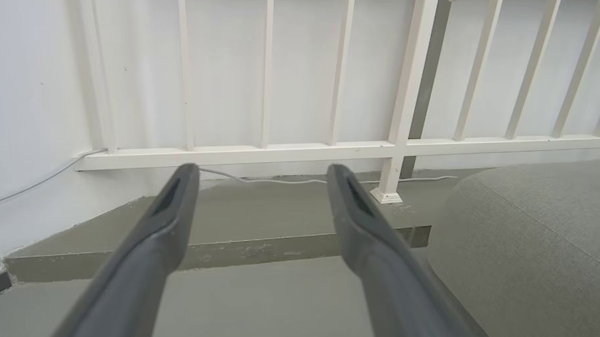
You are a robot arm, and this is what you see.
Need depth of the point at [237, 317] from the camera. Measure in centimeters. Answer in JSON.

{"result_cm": 64.9}

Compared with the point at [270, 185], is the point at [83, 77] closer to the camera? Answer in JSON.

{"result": true}

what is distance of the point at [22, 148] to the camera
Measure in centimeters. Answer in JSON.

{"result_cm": 56.6}

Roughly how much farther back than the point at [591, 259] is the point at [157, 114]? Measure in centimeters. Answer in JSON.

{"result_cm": 40.1}

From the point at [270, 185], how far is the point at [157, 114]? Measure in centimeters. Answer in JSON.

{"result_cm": 39.6}

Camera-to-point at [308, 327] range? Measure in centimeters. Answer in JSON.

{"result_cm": 65.5}

